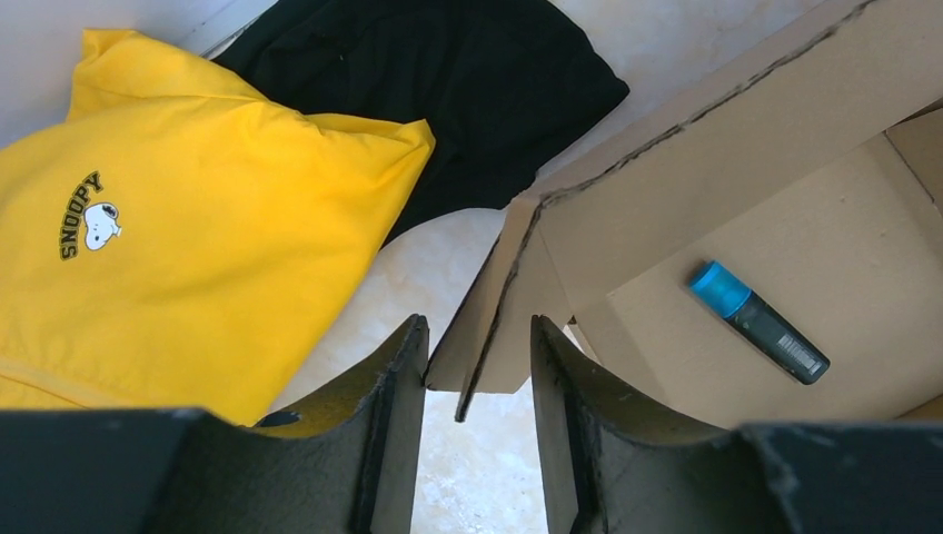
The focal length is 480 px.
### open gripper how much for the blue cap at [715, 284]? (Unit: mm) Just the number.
36

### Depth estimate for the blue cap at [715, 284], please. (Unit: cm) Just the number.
32.3

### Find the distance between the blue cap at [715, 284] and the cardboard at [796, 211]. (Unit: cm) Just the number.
8.1

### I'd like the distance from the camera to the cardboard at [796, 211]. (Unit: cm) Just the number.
33.3

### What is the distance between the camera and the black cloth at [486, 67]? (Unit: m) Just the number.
0.341

